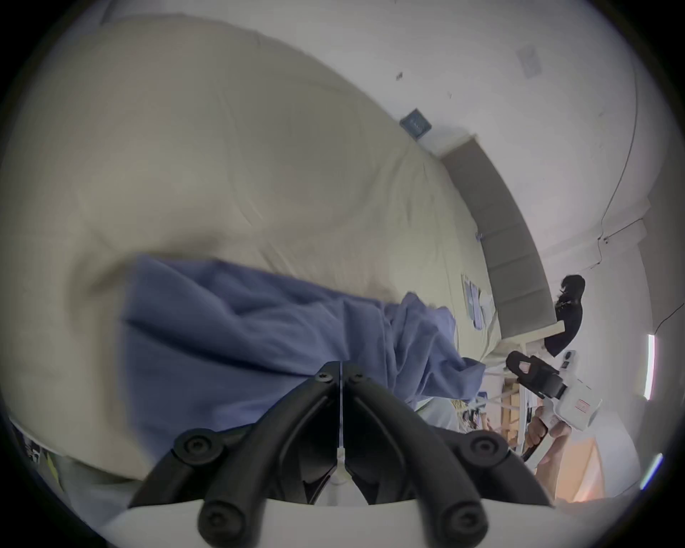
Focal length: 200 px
The spot at pixel x=411, y=371 sits 9.3 in from the camera.
The camera is separated from the spot at pixel x=295, y=102 by 14.1 in.
The depth at the spot at pixel x=298, y=404 is 2.7 in.
The range from the camera to the spot at pixel x=341, y=138 is 17.2 in.
The spot at pixel x=298, y=404 lies at a distance from the spot at pixel x=295, y=102 of about 21.6 in.
